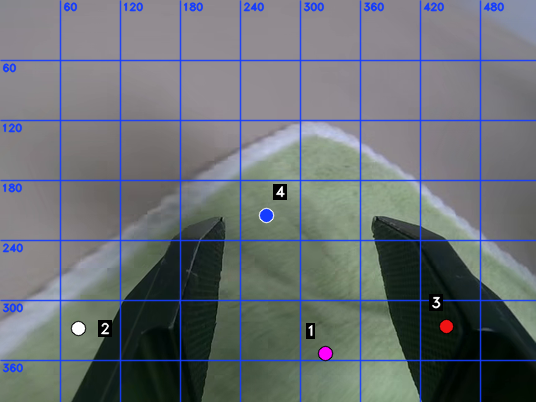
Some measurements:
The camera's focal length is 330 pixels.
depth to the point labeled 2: 98mm
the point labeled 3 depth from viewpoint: 62mm
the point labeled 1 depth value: 109mm
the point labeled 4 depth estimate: 133mm
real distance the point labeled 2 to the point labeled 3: 99mm
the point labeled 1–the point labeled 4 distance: 54mm
